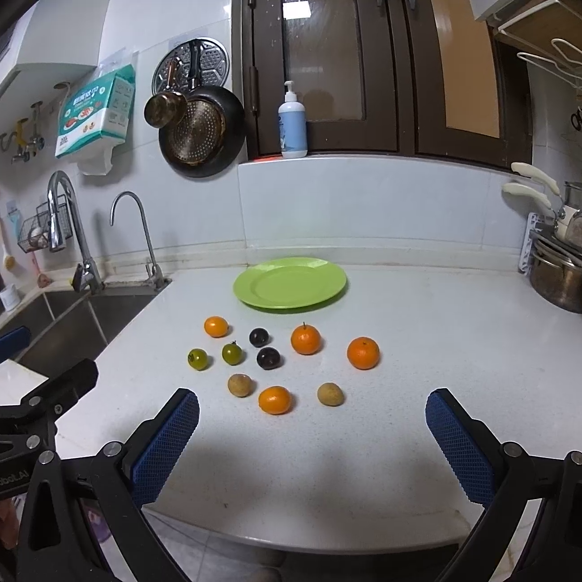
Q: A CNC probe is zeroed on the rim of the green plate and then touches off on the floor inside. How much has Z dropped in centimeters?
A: 1.7
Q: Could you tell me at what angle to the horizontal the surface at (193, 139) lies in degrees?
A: 87
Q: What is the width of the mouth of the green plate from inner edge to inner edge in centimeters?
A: 19.2
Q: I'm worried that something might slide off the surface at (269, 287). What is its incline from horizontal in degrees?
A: 3
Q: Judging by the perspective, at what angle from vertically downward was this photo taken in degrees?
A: 63
